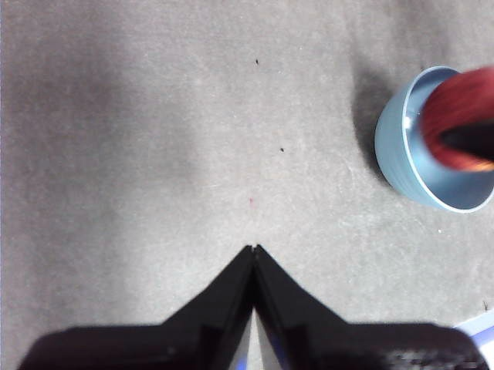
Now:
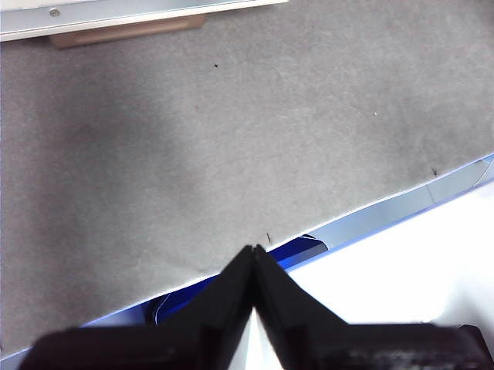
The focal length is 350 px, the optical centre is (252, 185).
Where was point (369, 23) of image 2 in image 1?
hidden
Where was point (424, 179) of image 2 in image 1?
[474, 315]
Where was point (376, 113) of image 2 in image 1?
[440, 231]
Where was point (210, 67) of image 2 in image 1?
[275, 150]
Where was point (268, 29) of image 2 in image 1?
[346, 113]
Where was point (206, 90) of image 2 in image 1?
[266, 178]
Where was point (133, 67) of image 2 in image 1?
[186, 136]
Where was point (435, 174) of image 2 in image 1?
[486, 309]
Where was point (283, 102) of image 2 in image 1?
[348, 204]
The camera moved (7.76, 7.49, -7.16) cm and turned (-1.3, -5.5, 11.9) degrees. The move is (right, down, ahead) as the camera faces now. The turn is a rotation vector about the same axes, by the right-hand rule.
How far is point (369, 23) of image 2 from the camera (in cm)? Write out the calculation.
In image 1: hidden, so can't triangulate
Depth by eye ≈ 41.0 cm
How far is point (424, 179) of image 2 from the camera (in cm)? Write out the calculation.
In image 1: (474, 315)
Lens distortion: small
Corrected for the turn = (474, 315) rotated by (1.3, 5.5, -11.9) degrees = (546, 260)
Parallax in x = 546 - 424 = 122 px
Pixels from centre = 546 - 252 = 294 px
Depth = (focal length * move right - pixels from centre * move ahead) / parallax = (350 * 7.76 - 294 * (-7.16)) / 122 = (2716 - (-2105.04)) / 122 = 4821.04 / 122 = 39.5 cm
